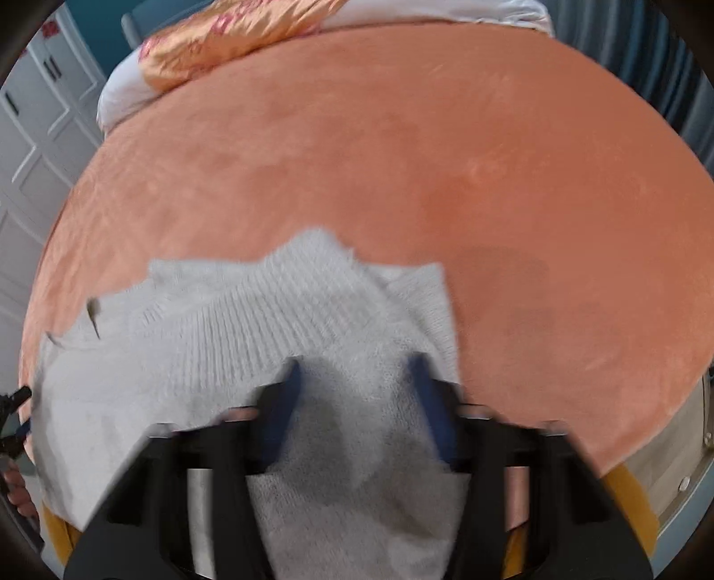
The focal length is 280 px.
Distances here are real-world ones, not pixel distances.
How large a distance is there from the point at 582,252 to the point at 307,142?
25.0cm

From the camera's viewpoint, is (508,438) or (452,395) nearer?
(508,438)

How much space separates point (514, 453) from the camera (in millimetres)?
61

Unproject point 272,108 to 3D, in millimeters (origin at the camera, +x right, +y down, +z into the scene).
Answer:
(-107, -236, 286)

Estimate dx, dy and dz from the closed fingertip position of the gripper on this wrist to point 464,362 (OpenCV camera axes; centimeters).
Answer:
(5.5, 0.0, 0.2)

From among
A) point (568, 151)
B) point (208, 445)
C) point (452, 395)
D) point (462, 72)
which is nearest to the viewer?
point (208, 445)

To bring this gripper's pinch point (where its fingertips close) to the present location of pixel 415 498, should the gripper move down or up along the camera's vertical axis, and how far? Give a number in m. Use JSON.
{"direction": "down", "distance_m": 0.063}

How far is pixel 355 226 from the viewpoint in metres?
0.18

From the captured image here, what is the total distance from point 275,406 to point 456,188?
0.583 ft

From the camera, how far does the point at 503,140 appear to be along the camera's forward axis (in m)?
0.20

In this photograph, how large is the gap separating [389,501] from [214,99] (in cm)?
59.5

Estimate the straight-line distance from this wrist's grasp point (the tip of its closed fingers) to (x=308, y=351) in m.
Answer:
0.03

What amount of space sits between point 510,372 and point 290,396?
109 mm

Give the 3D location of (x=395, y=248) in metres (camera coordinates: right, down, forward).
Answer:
(0.025, -0.026, 0.167)

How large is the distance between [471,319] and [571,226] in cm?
11.3

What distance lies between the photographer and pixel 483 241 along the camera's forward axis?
0.517 feet

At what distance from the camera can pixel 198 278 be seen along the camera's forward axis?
0.559ft

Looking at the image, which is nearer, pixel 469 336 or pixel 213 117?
pixel 469 336

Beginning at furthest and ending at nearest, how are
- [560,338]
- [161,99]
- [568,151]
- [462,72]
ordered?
[161,99] > [462,72] > [568,151] > [560,338]

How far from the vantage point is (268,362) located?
0.14 m

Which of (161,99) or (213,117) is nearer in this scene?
(213,117)

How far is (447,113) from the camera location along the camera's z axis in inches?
8.76

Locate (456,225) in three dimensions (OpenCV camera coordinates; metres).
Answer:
(0.065, -0.042, 0.166)

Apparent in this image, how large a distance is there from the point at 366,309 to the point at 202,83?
75.5 cm

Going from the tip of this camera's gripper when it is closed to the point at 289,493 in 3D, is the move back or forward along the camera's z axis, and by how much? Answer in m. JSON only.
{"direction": "back", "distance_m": 0.025}

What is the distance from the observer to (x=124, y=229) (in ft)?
0.82

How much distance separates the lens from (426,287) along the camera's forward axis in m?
0.14
